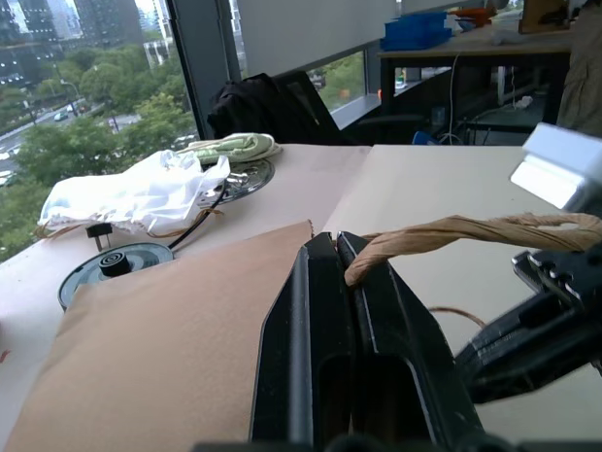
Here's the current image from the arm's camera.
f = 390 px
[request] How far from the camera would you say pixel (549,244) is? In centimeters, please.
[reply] 7.5 centimeters, roughly.
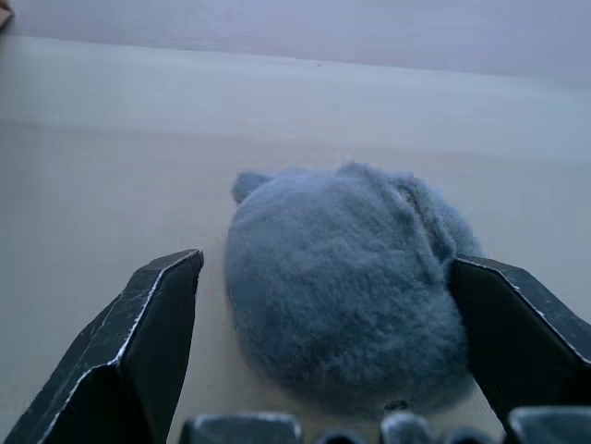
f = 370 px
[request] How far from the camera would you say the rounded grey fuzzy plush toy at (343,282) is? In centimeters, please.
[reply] 8.0 centimeters, roughly.
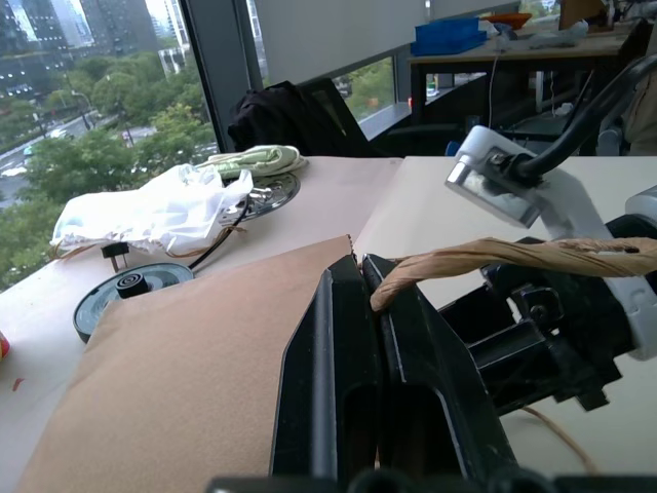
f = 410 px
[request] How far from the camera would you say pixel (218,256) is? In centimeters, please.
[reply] 48.6 centimeters, roughly.
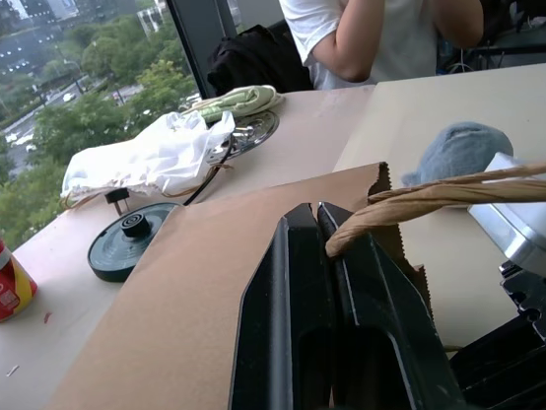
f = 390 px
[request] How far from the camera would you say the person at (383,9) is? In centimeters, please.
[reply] 74.1 centimeters, roughly.
